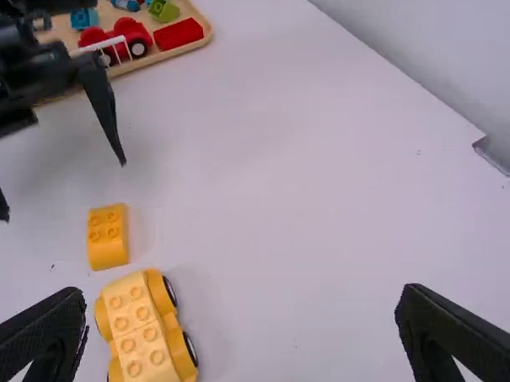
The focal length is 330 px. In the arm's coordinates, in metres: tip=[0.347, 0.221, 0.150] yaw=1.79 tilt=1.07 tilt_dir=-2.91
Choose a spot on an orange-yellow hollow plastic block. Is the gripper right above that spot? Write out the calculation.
Orange-yellow hollow plastic block: at (108, 251)
Going straight down, the gripper lands at: (250, 375)
Gap right in the picture ≈ -0.123 m
Gap up in the picture ≈ 0.093 m
Picture right, in the arm's axes = (cos(yaw), sin(yaw)) = (cos(1.79), sin(1.79)) = (-0.217, 0.976)
Picture up, in the arm's axes = (-sin(yaw), cos(yaw)) = (-0.976, -0.217)
Move = gap right × picture right + gap up × picture up = -0.123 × (-0.217, 0.976) + 0.093 × (-0.976, -0.217) = (-0.064, -0.140) m
Target = tip + move = (0.347, 0.221) + (-0.064, -0.140) = (0.283, 0.081) m
Distance to move = √((-0.064)² + (-0.140)²) = 0.154 m
Lined up (within 0.02 m)? 0.154 ≥ 0.02, so no
